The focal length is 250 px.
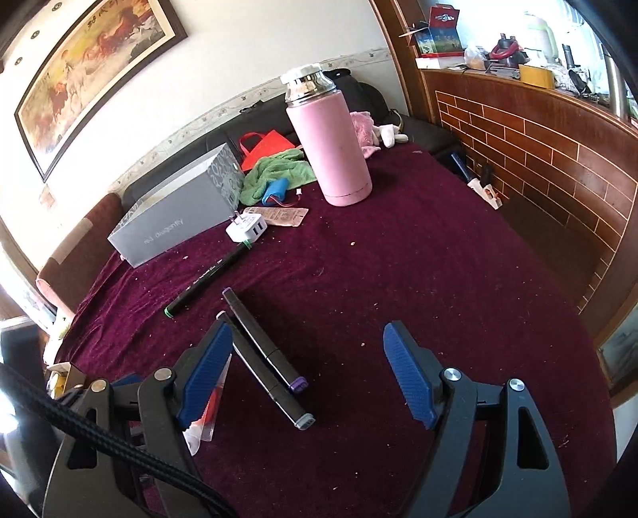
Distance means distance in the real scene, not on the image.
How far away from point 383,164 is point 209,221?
0.30m

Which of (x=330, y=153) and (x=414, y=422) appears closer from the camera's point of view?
(x=414, y=422)

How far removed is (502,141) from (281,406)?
89.1 cm

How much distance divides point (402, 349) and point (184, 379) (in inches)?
3.19

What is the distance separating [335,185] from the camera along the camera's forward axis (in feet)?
0.94

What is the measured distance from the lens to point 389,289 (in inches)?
7.70

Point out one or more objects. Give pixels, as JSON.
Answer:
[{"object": "packet", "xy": [209, 407]}, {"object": "brick-pattern wooden counter", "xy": [538, 159]}]

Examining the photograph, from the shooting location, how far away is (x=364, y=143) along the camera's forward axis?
1.173 ft

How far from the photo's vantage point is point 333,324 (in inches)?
7.66

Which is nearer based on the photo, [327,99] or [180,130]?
[327,99]

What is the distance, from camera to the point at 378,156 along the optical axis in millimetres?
350

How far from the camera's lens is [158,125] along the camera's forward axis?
4.109 ft

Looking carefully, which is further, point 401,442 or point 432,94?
point 432,94

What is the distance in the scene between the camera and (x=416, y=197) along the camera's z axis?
0.26 meters

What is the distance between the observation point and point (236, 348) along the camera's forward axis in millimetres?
197

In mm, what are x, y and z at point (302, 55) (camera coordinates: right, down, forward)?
(-22, -1259, 1103)

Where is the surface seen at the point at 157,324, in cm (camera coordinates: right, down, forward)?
(-20.1, 8.5, 28.0)

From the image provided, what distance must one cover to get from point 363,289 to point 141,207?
58.3 cm
